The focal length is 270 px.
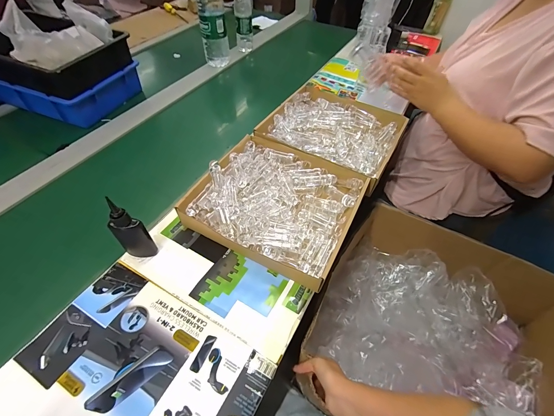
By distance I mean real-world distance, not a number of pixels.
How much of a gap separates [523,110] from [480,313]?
478 millimetres

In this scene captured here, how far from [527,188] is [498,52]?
0.355 meters

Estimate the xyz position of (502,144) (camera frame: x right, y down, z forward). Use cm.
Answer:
(44.2, -12.4, 53.8)

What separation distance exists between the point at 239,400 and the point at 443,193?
716 millimetres

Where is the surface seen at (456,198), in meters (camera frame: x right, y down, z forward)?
(0.499, -0.027, 0.762)

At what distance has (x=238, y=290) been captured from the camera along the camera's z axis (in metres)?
0.470

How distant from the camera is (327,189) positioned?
60.2 centimetres

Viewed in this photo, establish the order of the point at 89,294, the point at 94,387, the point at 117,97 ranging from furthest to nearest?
the point at 117,97
the point at 89,294
the point at 94,387

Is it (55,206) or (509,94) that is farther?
(55,206)

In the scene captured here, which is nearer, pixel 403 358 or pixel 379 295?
pixel 403 358

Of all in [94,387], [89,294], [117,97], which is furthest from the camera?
[117,97]

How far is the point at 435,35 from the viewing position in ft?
4.147

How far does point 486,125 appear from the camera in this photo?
0.553 meters

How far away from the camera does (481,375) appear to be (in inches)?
24.74

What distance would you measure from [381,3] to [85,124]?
1.097 metres

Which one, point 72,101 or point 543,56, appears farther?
point 72,101

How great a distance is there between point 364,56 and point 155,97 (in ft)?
2.116

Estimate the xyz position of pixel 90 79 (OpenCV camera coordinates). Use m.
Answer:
(-0.490, -0.339, 0.723)

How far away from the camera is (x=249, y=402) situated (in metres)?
0.373

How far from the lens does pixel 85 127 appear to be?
78.8 cm

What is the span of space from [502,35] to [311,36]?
1.174 meters

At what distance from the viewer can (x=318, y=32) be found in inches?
59.98

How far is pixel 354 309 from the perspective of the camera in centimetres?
73.5
